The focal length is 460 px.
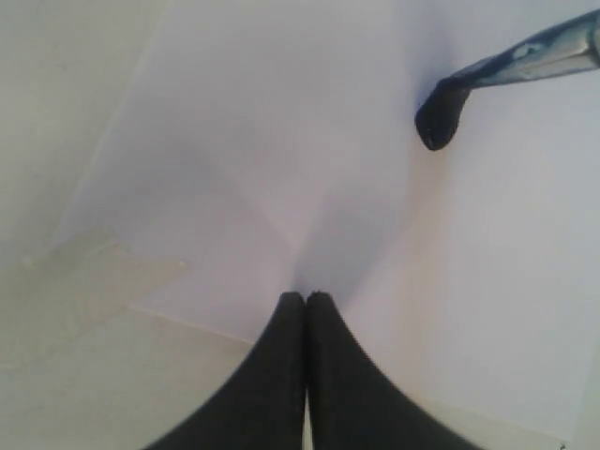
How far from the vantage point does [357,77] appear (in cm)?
13.8

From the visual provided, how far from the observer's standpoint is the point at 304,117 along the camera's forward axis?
0.424 feet

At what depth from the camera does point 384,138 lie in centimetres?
14.3

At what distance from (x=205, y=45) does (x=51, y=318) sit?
0.073 m

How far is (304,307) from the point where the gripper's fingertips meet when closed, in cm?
1.6

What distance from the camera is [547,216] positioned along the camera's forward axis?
0.181 meters

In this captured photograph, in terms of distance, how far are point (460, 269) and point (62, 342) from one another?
121mm

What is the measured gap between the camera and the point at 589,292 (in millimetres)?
194

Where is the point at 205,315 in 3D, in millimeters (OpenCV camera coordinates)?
(-23, 28, 116)

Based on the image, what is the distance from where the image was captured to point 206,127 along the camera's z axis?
0.116 m

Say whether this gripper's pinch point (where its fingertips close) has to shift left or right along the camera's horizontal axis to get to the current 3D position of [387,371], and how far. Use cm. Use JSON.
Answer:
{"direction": "right", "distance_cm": 2.6}

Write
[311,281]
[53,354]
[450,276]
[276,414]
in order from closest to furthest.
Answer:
[276,414]
[53,354]
[311,281]
[450,276]

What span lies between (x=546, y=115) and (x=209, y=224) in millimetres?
141

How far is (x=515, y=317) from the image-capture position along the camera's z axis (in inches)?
6.76

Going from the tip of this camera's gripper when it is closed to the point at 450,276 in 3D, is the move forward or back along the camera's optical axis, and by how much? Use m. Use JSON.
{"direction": "forward", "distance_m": 0.037}

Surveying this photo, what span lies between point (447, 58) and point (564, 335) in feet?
0.392

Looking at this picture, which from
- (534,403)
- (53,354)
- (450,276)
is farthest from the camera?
(534,403)

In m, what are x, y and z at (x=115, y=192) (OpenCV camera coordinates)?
(-0.042, -0.003, 0.107)

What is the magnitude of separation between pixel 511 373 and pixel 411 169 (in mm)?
88

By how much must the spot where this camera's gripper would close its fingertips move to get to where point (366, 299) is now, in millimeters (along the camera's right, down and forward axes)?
(19, -3, 19)

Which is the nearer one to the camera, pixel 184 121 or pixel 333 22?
pixel 184 121

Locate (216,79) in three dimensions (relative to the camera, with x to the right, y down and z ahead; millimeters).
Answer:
(-21, -32, 118)

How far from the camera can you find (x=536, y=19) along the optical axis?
0.178m

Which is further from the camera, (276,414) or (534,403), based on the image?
(534,403)

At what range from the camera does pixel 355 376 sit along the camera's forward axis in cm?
7.9

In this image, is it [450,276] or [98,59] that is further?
[450,276]

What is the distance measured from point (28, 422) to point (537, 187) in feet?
0.581
